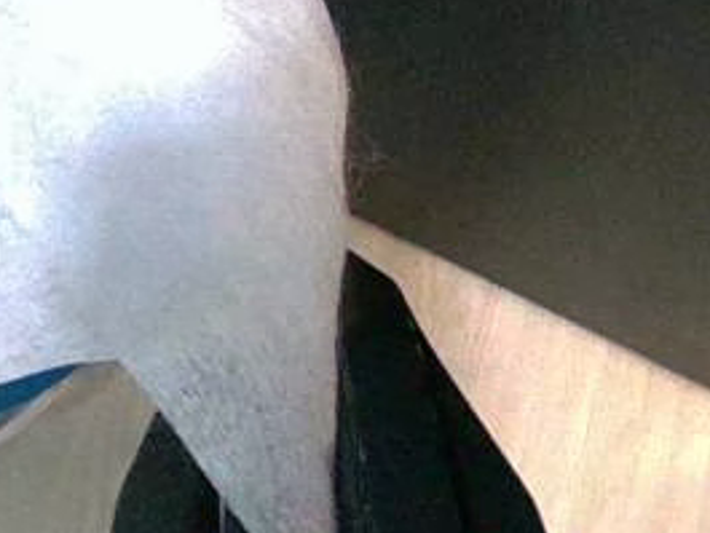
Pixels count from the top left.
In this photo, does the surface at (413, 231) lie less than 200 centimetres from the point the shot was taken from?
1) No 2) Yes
2)
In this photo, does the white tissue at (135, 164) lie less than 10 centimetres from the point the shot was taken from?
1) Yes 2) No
1)
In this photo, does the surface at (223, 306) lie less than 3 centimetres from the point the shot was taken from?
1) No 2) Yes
1)
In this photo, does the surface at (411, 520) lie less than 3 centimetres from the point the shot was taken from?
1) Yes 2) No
2)
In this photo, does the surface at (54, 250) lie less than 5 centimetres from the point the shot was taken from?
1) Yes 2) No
2)
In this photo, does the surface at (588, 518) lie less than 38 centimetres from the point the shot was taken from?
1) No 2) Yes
1)
